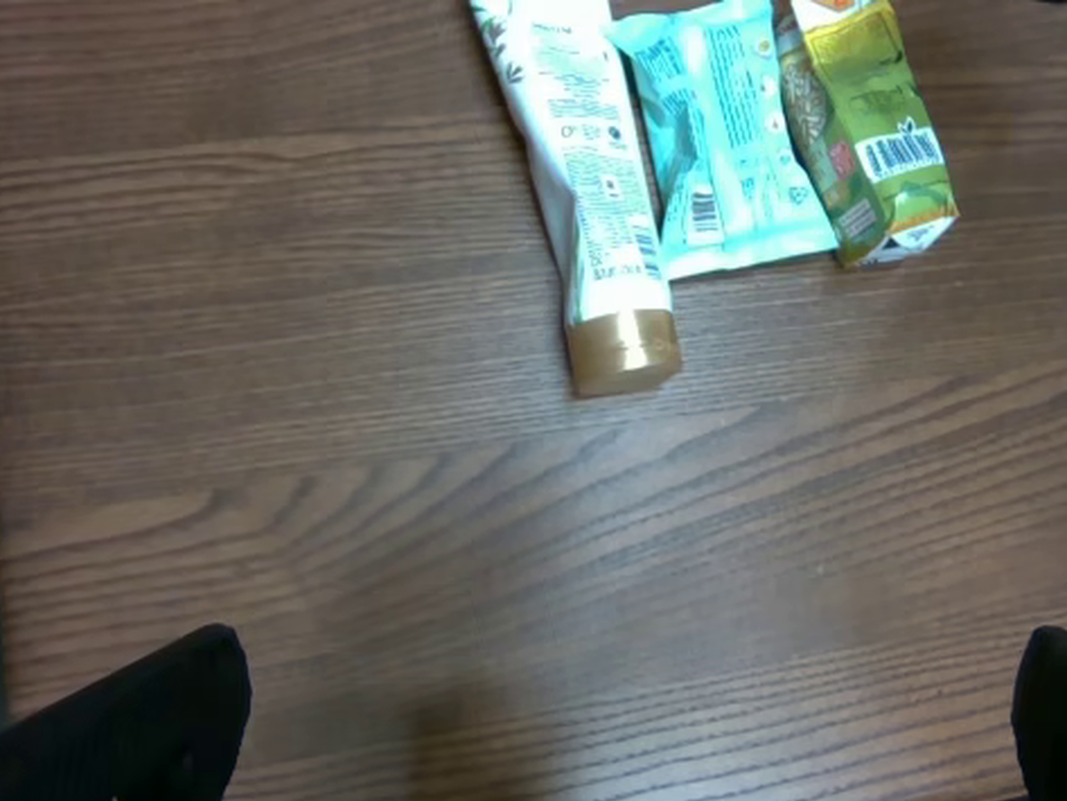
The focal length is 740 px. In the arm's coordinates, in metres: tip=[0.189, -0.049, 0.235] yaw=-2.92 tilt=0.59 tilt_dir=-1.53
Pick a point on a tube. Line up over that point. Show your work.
Tube: at (553, 55)
Going straight down, the gripper lands at: (552, 543)
Error right in the image ≈ -0.006 m
Error up in the image ≈ 0.219 m
Image right, in the arm's axes = (cos(yaw), sin(yaw)) = (cos(-2.92), sin(-2.92)) = (-0.976, -0.220)
Image up, in the arm's axes = (-sin(yaw), cos(yaw)) = (0.220, -0.976)
Move = error right · image right + error up · image up = -0.006 · (-0.976, -0.220) + 0.219 · (0.220, -0.976) = (0.054, -0.212) m
Target = tip + move = (0.189, -0.049) + (0.054, -0.212) = (0.243, -0.261) m
Distance to move = √(0.054² + (-0.212)²) = 0.219 m
Lined up to begin with (within 0.02 m)? 0.219 ≥ 0.02, so no
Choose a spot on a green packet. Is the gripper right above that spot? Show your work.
Green packet: at (869, 145)
Going straight down, the gripper lands at: (552, 543)
Error right in the image ≈ 0.132 m
Error up in the image ≈ 0.174 m
Image right, in the arm's axes = (cos(yaw), sin(yaw)) = (cos(-2.92), sin(-2.92)) = (-0.976, -0.220)
Image up, in the arm's axes = (-sin(yaw), cos(yaw)) = (0.220, -0.976)
Move = error right · image right + error up · image up = 0.132 · (-0.976, -0.220) + 0.174 · (0.220, -0.976) = (-0.091, -0.199) m
Target = tip + move = (0.189, -0.049) + (-0.091, -0.199) = (0.098, -0.248) m
Distance to move = √((-0.091)² + (-0.199)²) = 0.219 m
Lined up (within 0.02 m)? 0.219 ≥ 0.02, so no
